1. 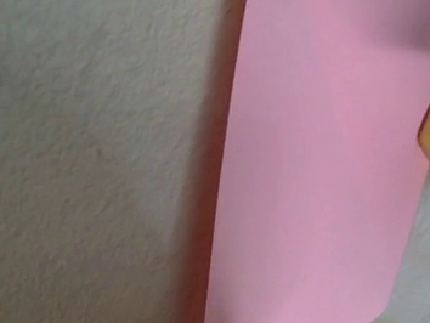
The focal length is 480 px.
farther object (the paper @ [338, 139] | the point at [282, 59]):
paper @ [338, 139]
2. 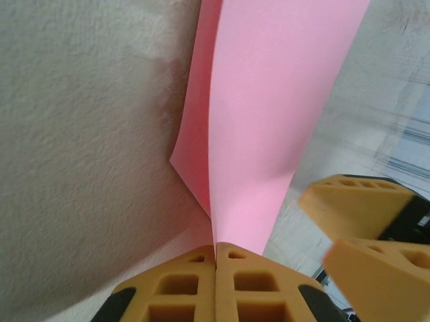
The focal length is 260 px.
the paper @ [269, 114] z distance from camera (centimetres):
11.4
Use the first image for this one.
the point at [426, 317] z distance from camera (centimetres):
22.1
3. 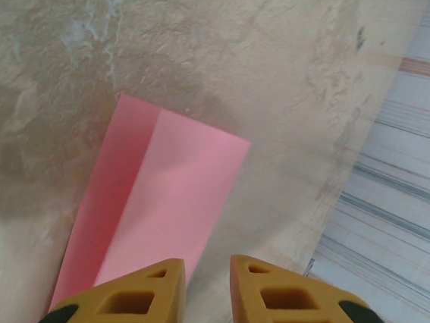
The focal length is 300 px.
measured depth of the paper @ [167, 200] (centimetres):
11.7
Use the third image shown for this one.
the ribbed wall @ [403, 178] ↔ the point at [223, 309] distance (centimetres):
48.4
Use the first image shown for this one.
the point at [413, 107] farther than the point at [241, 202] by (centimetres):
3.9
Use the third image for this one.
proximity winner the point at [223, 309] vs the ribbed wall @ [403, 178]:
point at [223, 309]
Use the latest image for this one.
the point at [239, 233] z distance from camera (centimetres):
24.6
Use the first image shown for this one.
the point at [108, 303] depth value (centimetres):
7.4
